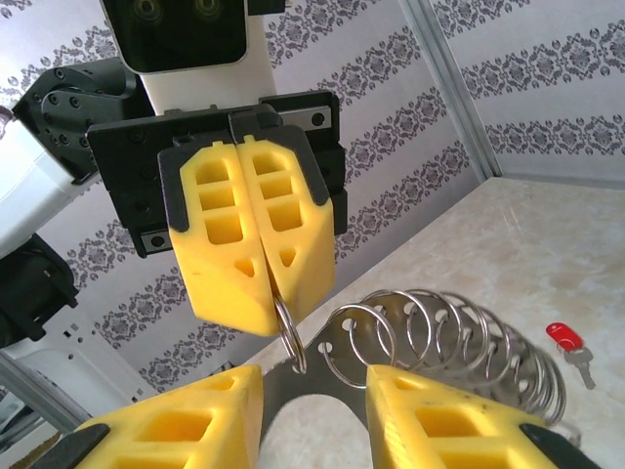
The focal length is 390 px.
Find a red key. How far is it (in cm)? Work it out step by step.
Pixel: (559, 331)
Endpoints: (551, 323), (576, 348)
Size in pixels = √((576 − 551)² + (348 − 323)²) = 35 px
Real size ≈ 4.0 cm
Distance = focal length × real size ÷ size in pixels = 390 × 4.0 ÷ 35 = 44.6 cm
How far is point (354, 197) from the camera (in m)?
0.828
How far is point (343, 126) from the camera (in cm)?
78.6
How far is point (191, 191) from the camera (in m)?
0.121
